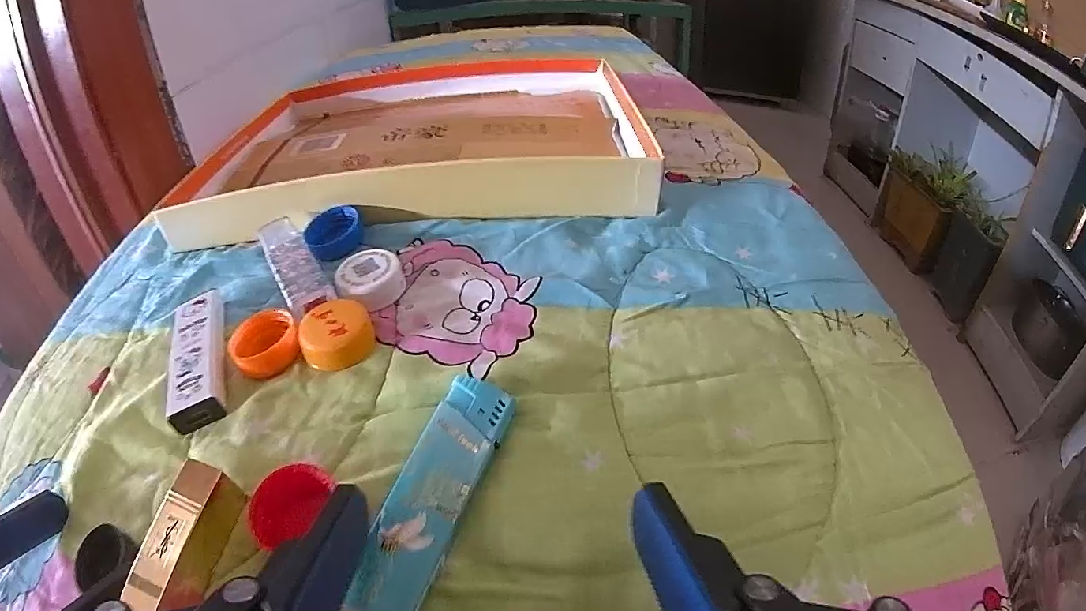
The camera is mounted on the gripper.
Query: When adding a border on one side to centre the white cap located at (370, 279), which side is left without a border, left or right?
Result: Right
Query: Working up from the photo's lower edge, would the blue cap located at (335, 232) be met sooner than the yellow cap located at (336, 332)?
Result: No
